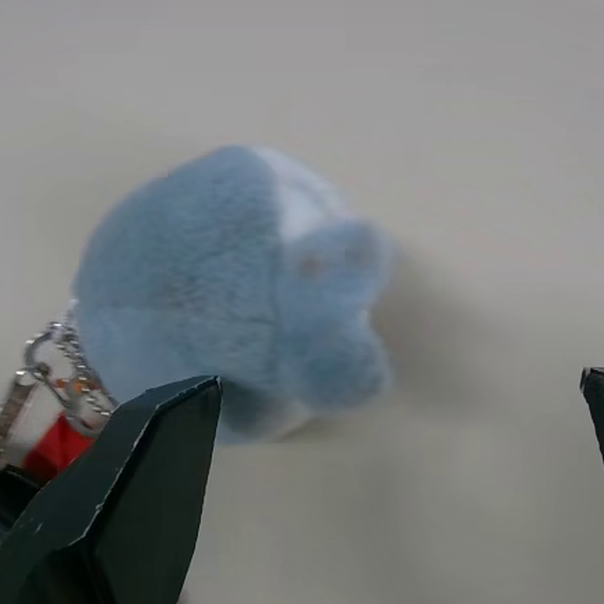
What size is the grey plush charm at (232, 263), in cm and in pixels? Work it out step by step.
True size ≈ 6.1 cm
Edges: (232, 147), (232, 439)
Size in the image = 439 - 147 = 292 px
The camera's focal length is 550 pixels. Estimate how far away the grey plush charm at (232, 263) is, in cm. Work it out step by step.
Distance from the camera = focal length × true size / size in the image = 550 × 6.1 / 292 = 11.5 cm
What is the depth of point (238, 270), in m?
0.105
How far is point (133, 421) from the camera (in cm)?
7.5
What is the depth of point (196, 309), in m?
0.107
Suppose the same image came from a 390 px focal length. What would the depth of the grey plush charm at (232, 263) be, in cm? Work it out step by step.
Distance from the camera = focal length × true size / size in the image = 390 × 6.1 / 292 = 8.1 cm
